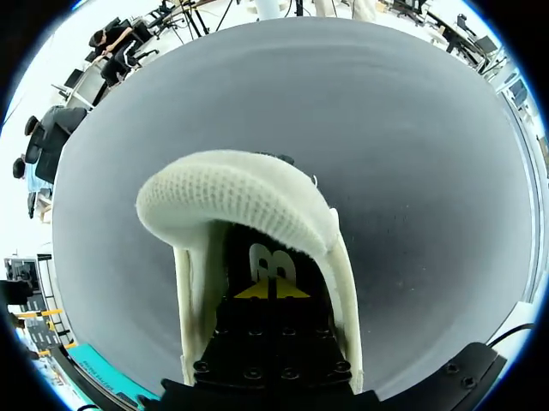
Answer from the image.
- Range to the dark insole @ (x=265, y=261)?
A: 212 millimetres
B: 111 millimetres
C: 773 millimetres
D: 404 millimetres
- B
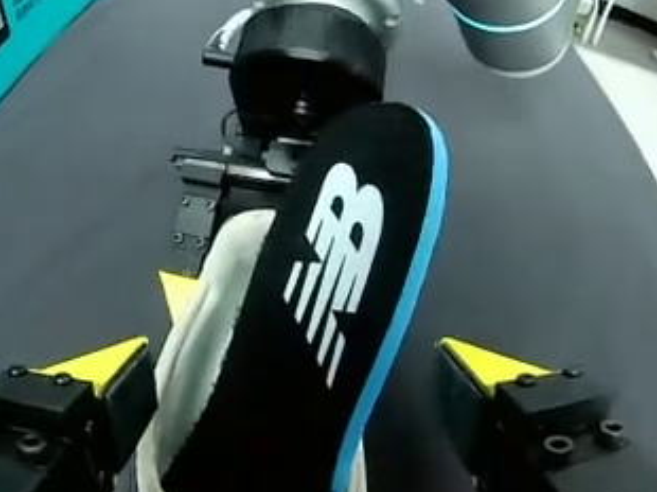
- Range to the surface at (x=484, y=54)?
A: 318 millimetres
B: 532 millimetres
- A
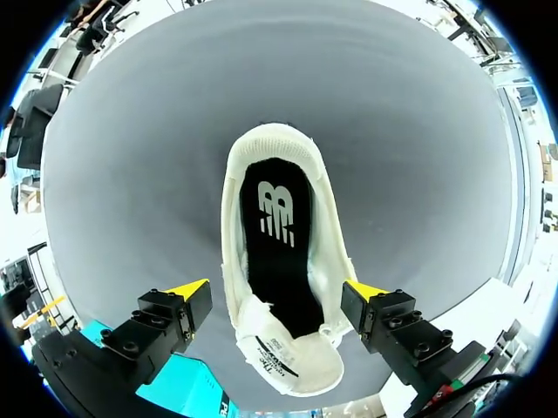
- Range to the surface at (x=146, y=270)?
A: 311 millimetres
B: 213 millimetres
- B
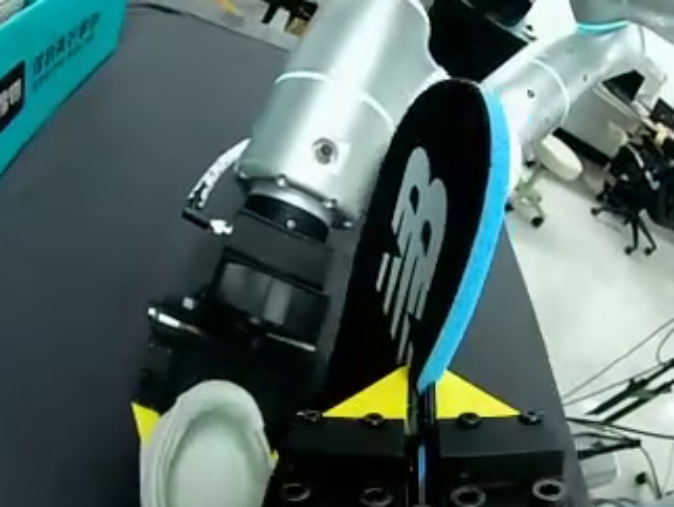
- Range to the shoe @ (x=201, y=497)?
A: 404 millimetres
B: 250 millimetres
- B
